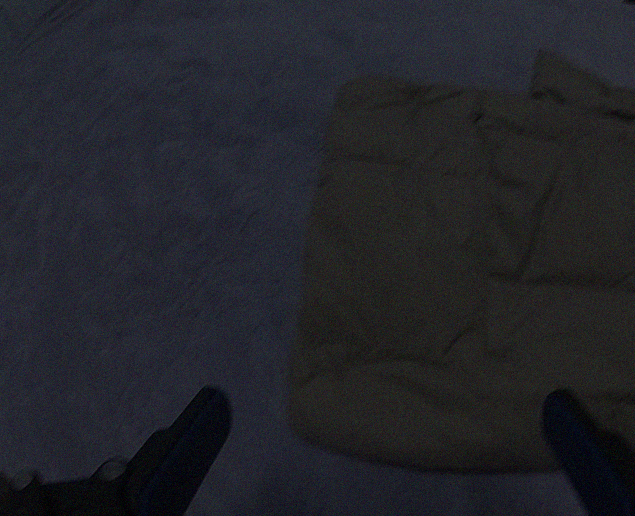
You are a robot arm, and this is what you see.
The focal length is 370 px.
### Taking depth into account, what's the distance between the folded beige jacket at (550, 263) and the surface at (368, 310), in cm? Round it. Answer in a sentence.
It's about 11 cm.

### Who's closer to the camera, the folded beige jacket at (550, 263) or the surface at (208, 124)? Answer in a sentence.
The folded beige jacket at (550, 263) is closest.

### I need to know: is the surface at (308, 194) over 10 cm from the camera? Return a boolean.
True

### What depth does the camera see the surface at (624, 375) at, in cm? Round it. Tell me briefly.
Close to 15 cm.

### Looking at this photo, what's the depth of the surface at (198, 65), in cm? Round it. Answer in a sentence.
It's about 37 cm away.

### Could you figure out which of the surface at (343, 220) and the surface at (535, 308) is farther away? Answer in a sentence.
The surface at (343, 220), it's more distant.

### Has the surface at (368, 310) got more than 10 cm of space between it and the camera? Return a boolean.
True

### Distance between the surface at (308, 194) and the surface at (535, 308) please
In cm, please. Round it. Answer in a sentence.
It comes to 18 cm.

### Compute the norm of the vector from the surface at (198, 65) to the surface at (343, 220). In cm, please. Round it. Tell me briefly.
roughly 29 cm

